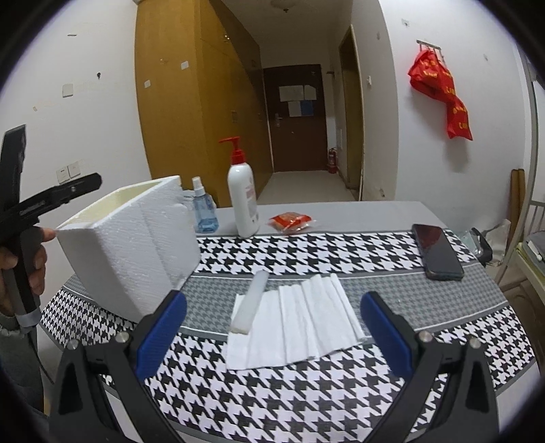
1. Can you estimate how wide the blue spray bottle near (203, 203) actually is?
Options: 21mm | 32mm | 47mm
47mm
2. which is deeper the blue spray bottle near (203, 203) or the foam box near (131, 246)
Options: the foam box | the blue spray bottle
the blue spray bottle
